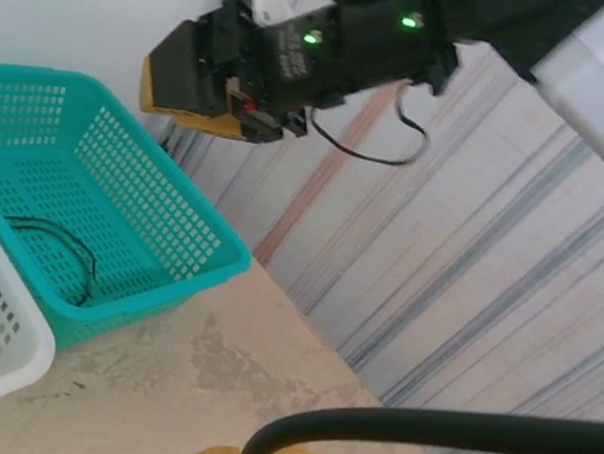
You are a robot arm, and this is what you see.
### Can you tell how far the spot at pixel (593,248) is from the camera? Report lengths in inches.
26.1

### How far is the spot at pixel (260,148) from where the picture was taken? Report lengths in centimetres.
87.6

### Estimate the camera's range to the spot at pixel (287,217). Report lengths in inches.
34.2

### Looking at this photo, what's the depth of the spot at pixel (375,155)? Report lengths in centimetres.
78.5

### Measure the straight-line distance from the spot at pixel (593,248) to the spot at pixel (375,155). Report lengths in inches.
11.3

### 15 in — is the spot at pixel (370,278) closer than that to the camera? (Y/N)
N

